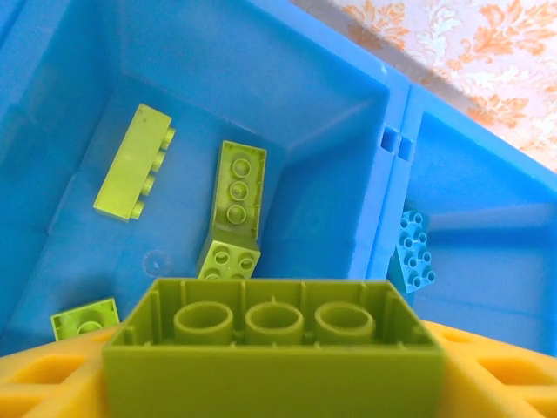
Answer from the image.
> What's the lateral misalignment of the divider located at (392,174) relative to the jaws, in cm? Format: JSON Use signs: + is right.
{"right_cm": 5.3}
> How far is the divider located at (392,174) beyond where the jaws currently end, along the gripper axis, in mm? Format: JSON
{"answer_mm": 83}
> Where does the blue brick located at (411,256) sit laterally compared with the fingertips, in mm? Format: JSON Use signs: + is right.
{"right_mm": 107}
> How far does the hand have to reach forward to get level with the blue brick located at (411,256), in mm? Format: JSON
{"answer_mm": 164}
